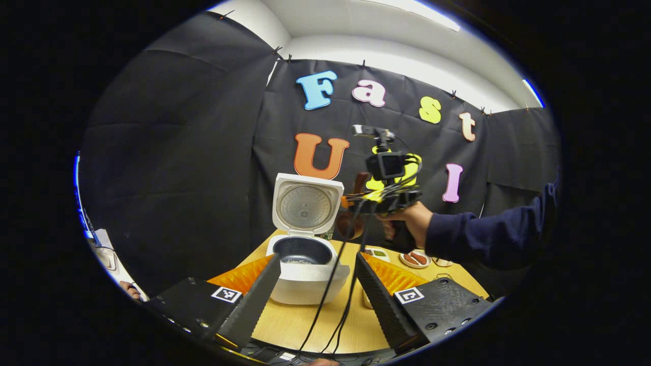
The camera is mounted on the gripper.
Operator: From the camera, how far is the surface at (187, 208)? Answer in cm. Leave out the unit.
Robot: 56.1
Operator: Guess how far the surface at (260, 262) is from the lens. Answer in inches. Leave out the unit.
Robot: 4.8
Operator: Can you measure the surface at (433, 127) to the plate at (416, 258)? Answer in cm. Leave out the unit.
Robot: 94.7
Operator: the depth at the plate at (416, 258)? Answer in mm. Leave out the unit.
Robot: 693
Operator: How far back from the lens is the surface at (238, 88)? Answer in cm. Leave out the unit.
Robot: 64.4
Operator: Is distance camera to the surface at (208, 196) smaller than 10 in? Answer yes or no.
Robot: no
